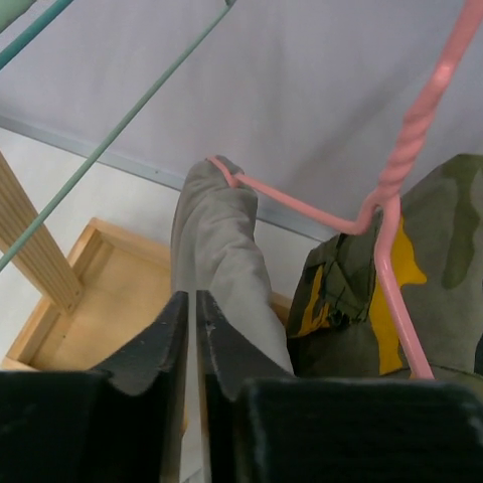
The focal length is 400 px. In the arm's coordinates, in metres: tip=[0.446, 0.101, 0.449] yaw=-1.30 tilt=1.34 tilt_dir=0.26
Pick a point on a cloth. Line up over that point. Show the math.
Cloth: at (453, 252)
Where the gripper would land: (174, 403)
Offset right in the picture ≈ 0.150 m
Offset up in the picture ≈ 0.048 m
Picture right, in the arm's axes = (cos(yaw), sin(yaw)) = (cos(-1.30), sin(-1.30)) = (0.267, -0.964)
Picture up, in the arm's axes = (-sin(yaw), cos(yaw)) = (0.964, 0.267)
Move = offset right * picture right + offset up * picture up = 0.150 * (0.267, -0.964) + 0.048 * (0.964, 0.267) = (0.086, -0.132) m
Goal = tip + move = (0.446, 0.101) + (0.086, -0.132) = (0.532, -0.031) m
Length of the move = sqrt(0.086^2 + (-0.132)^2) = 0.158 m
Already lined up (within 0.02 m)? 0.158 >= 0.02, so no
